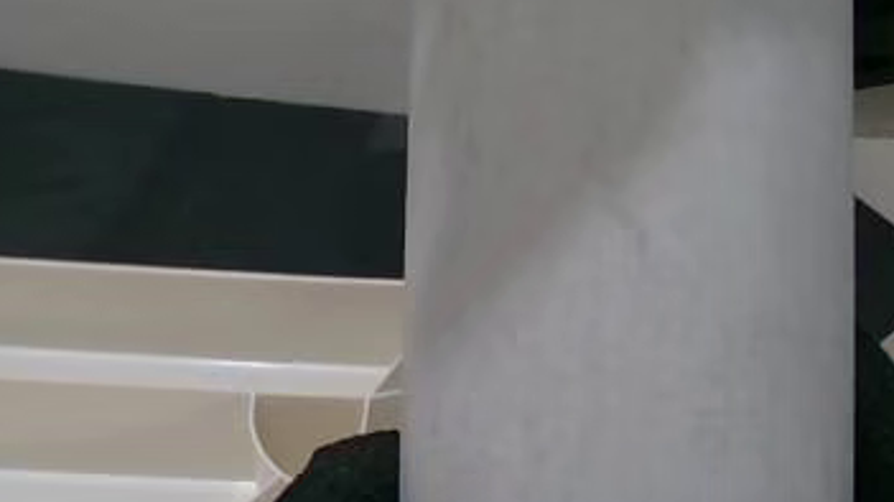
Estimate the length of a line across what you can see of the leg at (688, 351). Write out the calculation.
Physical span ~ 3.2 cm
Endpoints: (406, 351), (851, 351)
Apparent span = 851 - 406 = 445 px
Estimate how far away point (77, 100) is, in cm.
45.4
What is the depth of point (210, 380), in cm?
31.0
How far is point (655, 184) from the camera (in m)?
0.068
